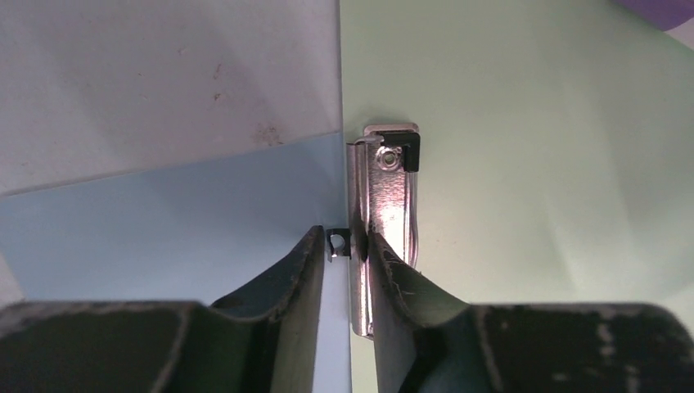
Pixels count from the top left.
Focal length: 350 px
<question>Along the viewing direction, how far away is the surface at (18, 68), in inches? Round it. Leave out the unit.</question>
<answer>5</answer>
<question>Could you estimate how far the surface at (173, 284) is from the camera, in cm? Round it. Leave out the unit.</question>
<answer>15</answer>
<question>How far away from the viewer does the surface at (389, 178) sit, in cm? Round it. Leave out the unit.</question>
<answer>14</answer>
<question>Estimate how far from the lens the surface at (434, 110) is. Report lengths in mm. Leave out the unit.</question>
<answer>143</answer>
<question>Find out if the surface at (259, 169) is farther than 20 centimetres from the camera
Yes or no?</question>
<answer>no</answer>
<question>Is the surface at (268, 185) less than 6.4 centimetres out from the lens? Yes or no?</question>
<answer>no</answer>
